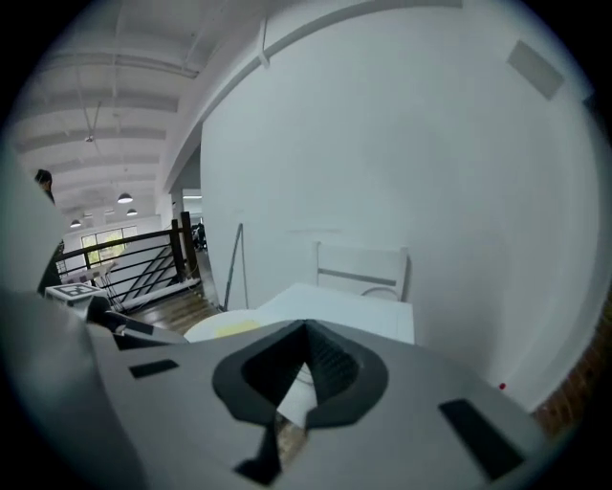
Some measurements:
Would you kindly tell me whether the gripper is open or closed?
The gripper's dark fingers appear to meet at the tip, though there is a gap between them lower down, so I can't say for certain whether it is fully closed.
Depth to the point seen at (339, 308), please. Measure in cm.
41.6cm
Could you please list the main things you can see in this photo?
I can see a white chair, a white table, a large pale wall, a dark railing, hanging lamps and part of a gripper.
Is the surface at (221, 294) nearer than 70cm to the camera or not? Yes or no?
No
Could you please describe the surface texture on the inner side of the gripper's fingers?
The inner side of the dark fingers has a fine ridged or grid-like texture.
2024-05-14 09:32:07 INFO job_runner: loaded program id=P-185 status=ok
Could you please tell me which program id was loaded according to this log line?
The program id that was loaded is P-185.
